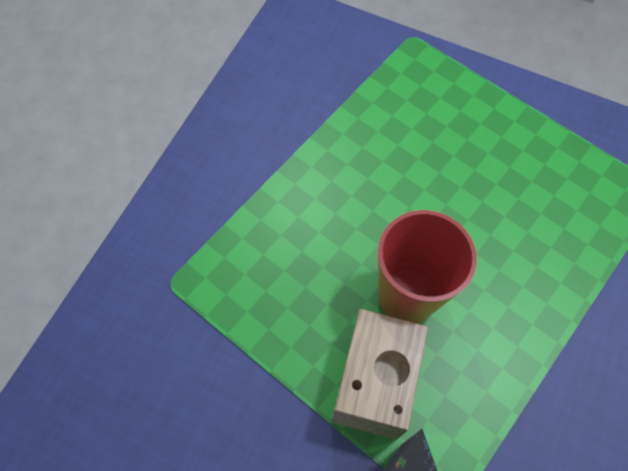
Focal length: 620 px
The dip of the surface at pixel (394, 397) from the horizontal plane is 0°.
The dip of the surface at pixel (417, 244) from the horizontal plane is 83°.
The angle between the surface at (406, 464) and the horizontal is 68°.
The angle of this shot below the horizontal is 65°.
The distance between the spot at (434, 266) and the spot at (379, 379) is 10 cm.
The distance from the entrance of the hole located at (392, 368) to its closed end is 2 cm.
